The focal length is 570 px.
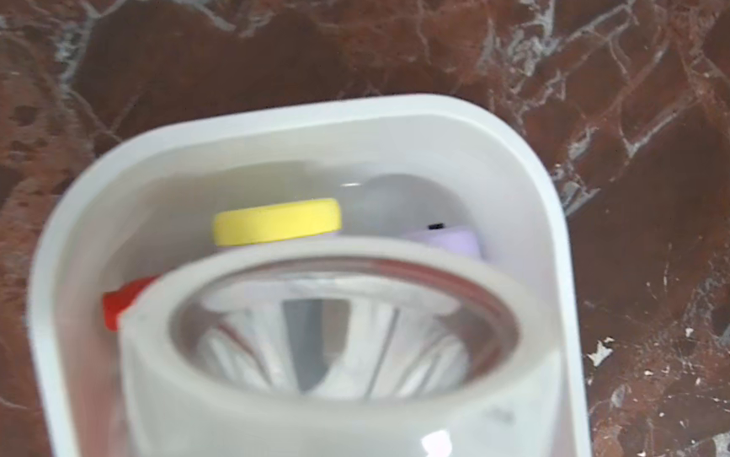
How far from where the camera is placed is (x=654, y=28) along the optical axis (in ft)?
0.93

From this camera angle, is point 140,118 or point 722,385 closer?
point 140,118

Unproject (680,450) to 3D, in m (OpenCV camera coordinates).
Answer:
(0.160, 0.107, 0.282)

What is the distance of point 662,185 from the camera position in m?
0.28

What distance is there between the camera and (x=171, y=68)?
22.1cm

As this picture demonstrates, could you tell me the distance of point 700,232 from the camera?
0.29 metres

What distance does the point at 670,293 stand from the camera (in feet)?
0.93

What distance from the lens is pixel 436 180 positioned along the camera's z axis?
0.23m

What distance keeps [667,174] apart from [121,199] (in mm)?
247

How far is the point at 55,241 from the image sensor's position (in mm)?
148

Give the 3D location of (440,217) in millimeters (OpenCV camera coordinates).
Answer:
(31, -3, 239)

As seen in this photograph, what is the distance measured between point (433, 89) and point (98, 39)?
0.13 meters

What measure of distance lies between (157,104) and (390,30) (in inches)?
3.87

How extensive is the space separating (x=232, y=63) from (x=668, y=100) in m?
0.20

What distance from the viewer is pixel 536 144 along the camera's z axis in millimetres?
264

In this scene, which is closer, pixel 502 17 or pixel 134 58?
pixel 134 58

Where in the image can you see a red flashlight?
(335, 453)

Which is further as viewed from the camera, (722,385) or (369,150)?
(722,385)
